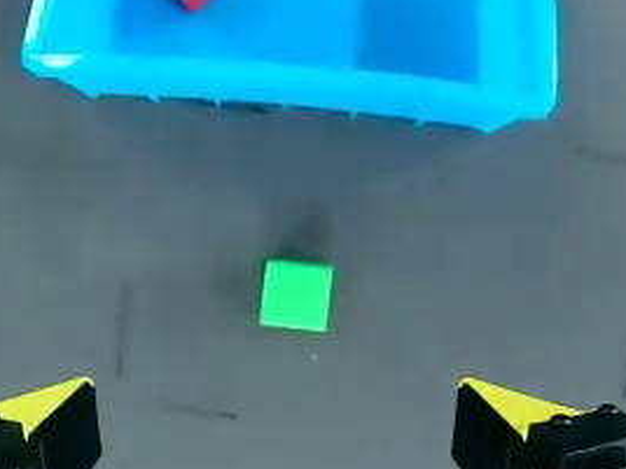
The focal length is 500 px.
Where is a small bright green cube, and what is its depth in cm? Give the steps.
Location: (297, 285)
Edge pixels: (261, 291), (329, 299)
Size in pixels = √((329 − 261)² + (299 − 291)²) = 68 px
True size ≈ 3.0 cm
Distance = focal length × true size ÷ size in pixels = 500 × 3.0 ÷ 68 = 22.1 cm
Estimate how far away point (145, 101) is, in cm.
25.2
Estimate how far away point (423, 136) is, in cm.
24.9
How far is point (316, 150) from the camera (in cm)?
25.0
